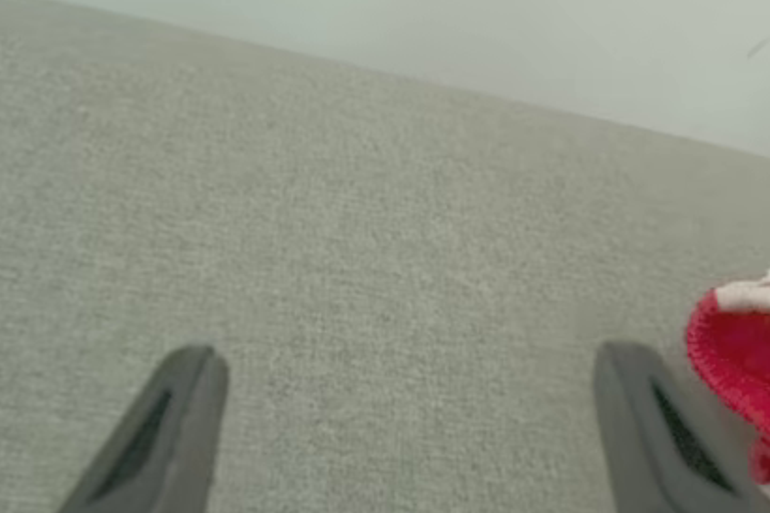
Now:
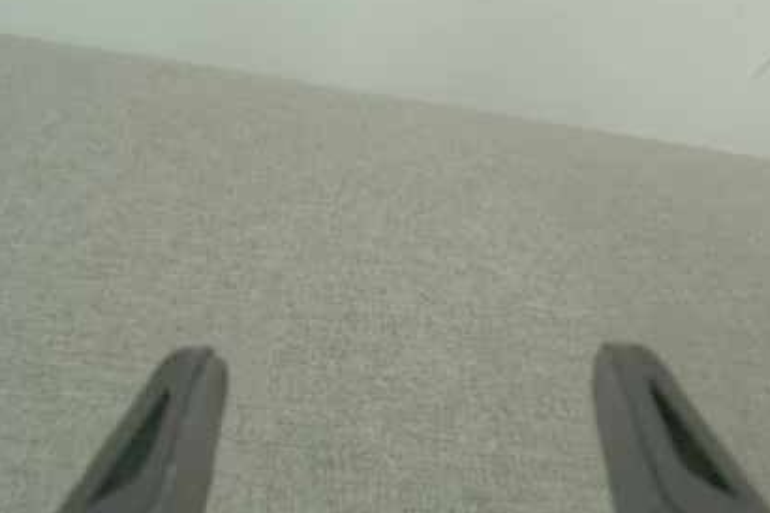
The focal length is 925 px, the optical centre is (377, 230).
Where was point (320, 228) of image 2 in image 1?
[263, 225]
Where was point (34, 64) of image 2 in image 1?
out of view
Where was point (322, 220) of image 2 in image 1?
[266, 216]
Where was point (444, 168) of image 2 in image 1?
[410, 156]
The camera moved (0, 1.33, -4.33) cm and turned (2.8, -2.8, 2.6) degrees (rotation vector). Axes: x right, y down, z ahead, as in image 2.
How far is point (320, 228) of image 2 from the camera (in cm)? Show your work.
Match in image 1: (263, 225)
Lens distortion: small
Corrected for the turn = (263, 225) rotated by (-2.8, 2.8, -2.6) degrees = (309, 274)
Disparity in y = 274 - 228 = 46 px
Pixels from centre = 274 - 230 = 44 px
Depth = (focal length * move down - pixels from centre * move ahead) / disparity = (925 * 1.33 - 44 * (-4.33)) / 46 = (1230.25 - (-190.52)) / 46 = 1420.77 / 46 = 30.9 cm
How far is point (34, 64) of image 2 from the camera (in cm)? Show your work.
Match in image 1: out of view, so can't triangulate
Estimated depth ≈ 39.8 cm
